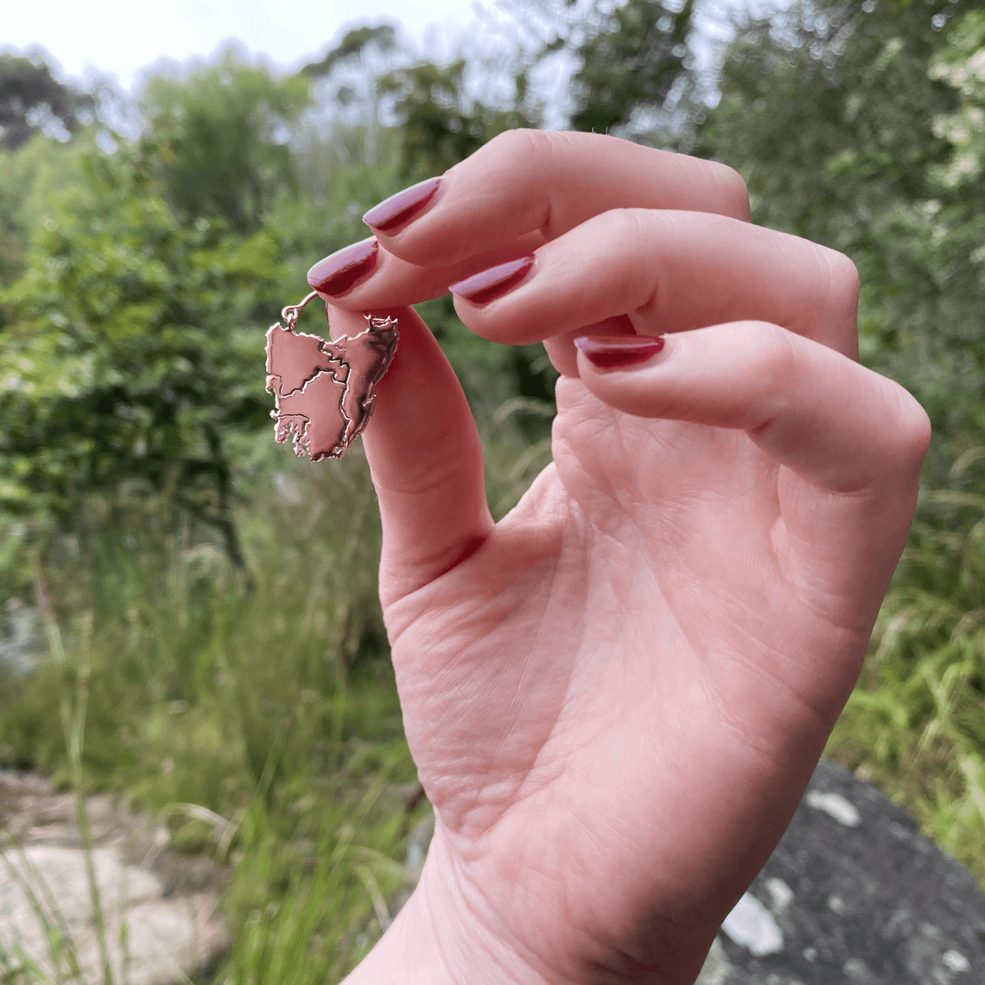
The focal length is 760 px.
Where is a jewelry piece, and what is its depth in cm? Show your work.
Pixel: (324, 381)
Edge pixels: (298, 456), (367, 314)
Apparent size = sqrt((367 - 298)^2 + (456 - 314)^2) = 158 px
Actual size ≈ 2.2 cm
Depth = focal length * actual size / apparent size = 760 * 2.2 / 158 = 10.6 cm
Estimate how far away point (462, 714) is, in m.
0.127
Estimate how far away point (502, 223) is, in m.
0.096
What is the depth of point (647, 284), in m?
0.094
